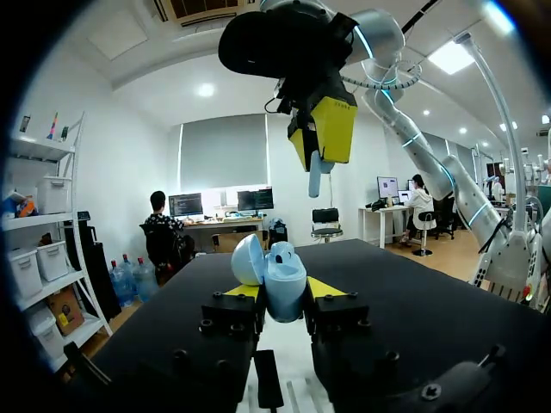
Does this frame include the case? Yes
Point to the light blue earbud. (316, 176)
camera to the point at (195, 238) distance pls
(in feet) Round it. 9ft
